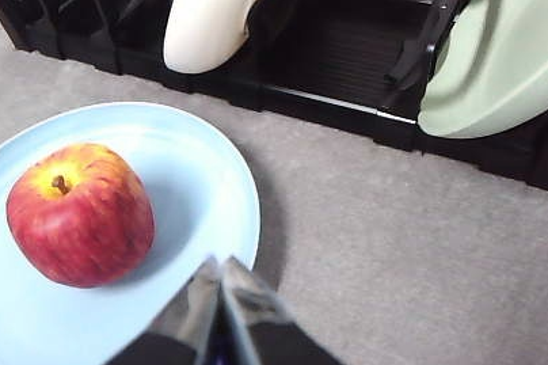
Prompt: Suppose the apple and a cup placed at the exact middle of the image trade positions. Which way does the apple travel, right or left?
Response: right

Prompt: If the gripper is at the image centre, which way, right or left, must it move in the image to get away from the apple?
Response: right

